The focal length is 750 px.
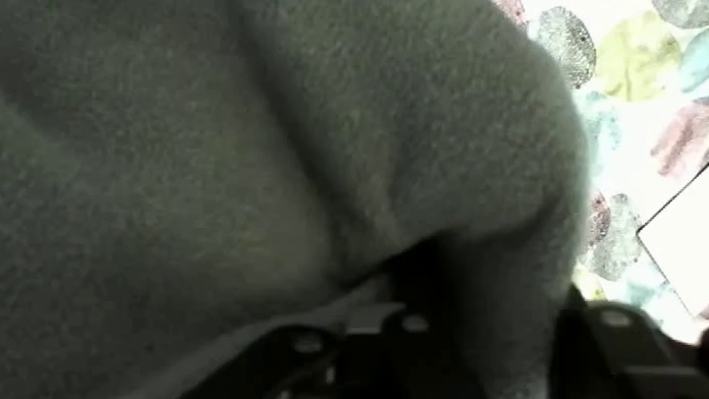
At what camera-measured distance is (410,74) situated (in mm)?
134

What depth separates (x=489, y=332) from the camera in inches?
5.45

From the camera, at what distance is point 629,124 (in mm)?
1026

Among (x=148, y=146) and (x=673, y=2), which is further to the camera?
(x=673, y=2)

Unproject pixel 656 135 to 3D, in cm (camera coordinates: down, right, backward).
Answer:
(-8.8, 41.8, -104.4)

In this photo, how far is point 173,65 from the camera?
141mm

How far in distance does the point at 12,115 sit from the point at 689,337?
1.191m

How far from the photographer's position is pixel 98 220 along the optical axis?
129 mm

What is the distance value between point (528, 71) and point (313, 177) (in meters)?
0.044

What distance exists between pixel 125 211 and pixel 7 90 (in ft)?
0.107

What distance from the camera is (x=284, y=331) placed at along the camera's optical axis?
4.78 inches

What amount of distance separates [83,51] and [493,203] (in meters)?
0.080

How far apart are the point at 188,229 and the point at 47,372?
34 mm

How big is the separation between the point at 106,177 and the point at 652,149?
102.5 cm

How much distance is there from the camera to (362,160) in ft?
0.444

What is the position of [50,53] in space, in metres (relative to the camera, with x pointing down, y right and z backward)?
(-0.027, -0.056, -0.137)

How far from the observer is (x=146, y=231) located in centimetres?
13.0

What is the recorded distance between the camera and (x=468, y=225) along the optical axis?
135mm

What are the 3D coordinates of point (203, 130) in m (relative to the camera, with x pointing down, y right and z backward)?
(-0.013, -0.029, -0.140)

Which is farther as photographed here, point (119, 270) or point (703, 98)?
point (703, 98)

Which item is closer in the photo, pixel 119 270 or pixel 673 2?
pixel 119 270
